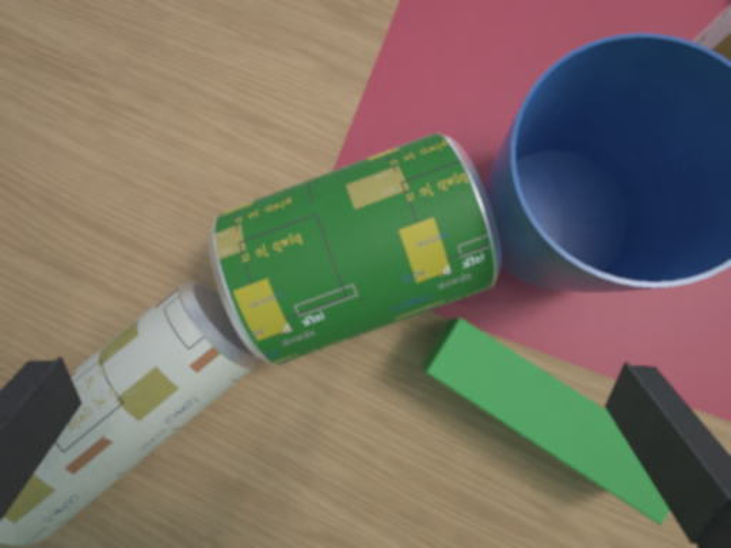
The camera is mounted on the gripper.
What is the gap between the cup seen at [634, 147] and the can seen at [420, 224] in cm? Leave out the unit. 0.5
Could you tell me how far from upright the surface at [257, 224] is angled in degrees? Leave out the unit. 62
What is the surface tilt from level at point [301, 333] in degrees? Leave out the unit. 51
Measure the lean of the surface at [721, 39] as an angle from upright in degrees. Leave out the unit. 0
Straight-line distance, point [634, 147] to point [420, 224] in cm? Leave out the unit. 12.3
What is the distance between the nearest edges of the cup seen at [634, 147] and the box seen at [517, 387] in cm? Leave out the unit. 3.3
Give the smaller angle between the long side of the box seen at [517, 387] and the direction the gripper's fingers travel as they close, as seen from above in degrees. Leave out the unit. 32
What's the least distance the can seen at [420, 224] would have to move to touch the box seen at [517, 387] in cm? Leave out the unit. 0.8
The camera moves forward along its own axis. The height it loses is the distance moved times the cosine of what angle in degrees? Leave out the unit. 8
